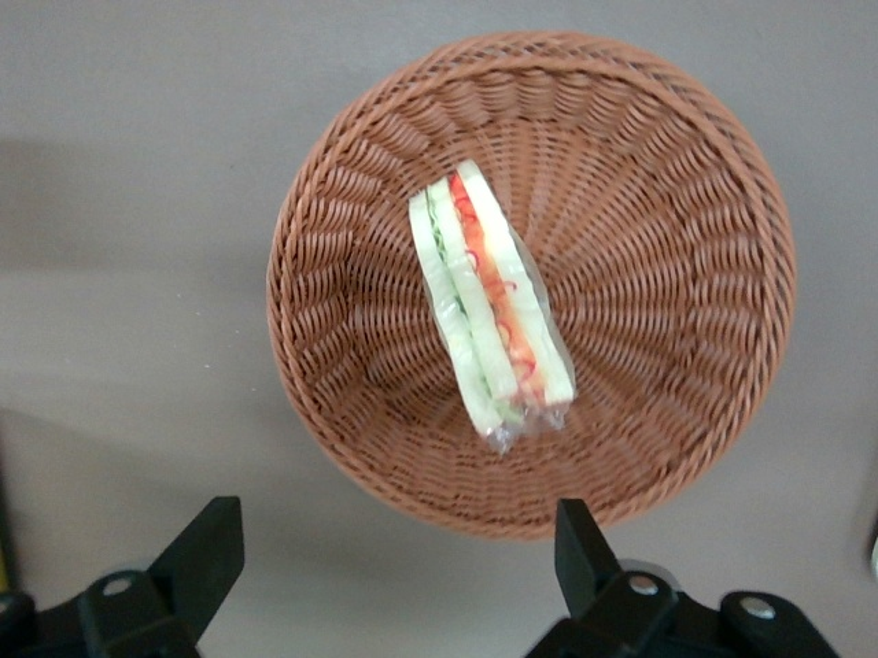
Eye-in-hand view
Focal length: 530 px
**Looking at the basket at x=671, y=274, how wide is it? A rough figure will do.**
29 cm

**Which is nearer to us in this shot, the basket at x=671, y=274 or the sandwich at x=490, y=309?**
The sandwich

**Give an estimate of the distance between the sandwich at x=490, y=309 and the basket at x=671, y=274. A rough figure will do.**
14 cm

